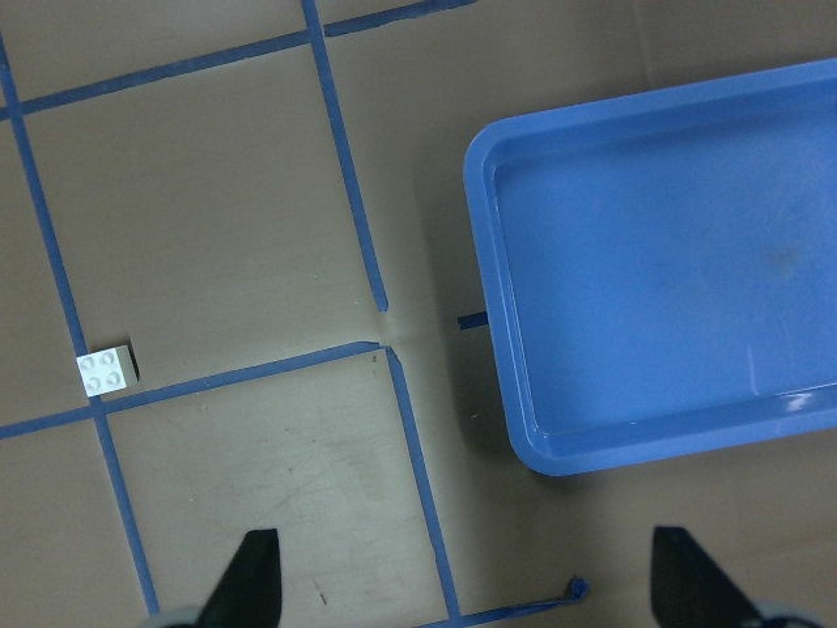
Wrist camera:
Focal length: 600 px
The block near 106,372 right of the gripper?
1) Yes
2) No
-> 2)
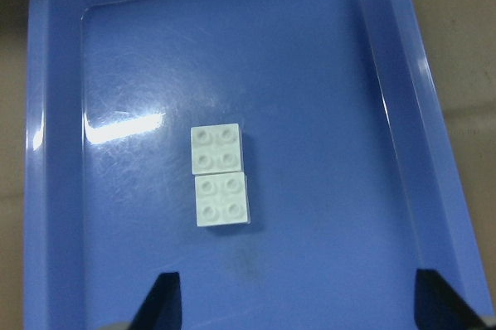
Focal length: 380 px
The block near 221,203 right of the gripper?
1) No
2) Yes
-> 1)
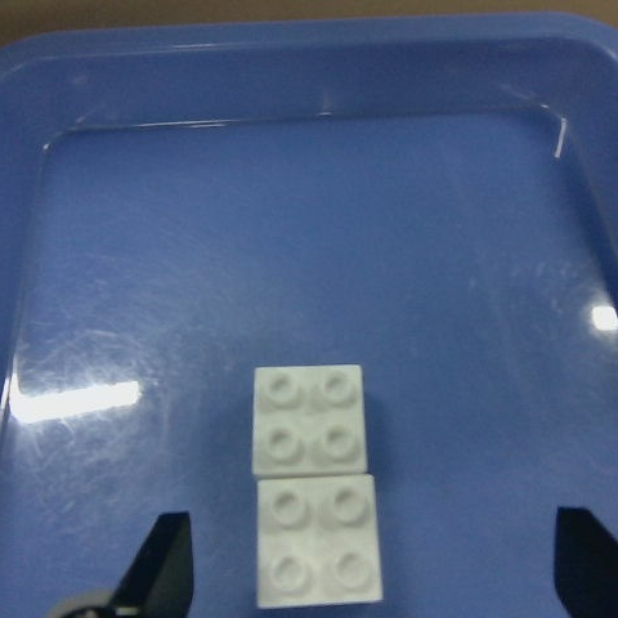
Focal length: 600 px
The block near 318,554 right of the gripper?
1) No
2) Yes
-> 1)
